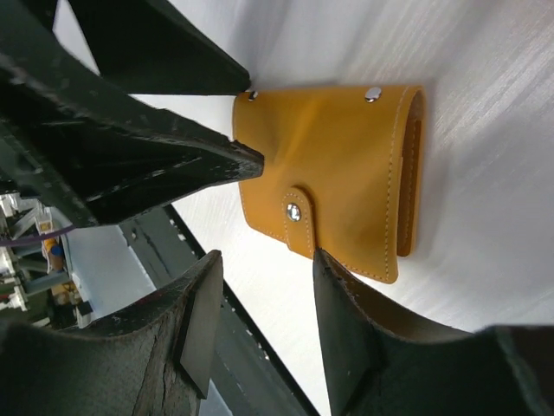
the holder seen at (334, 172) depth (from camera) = 0.150m
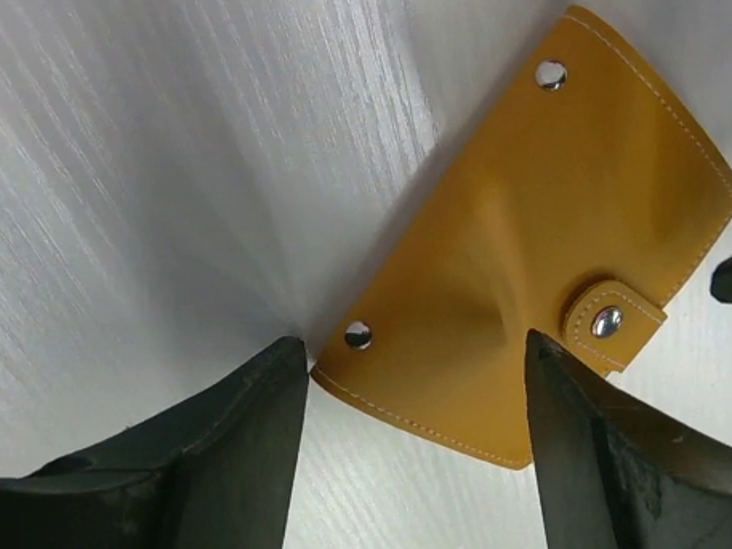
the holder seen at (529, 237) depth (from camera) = 0.148m
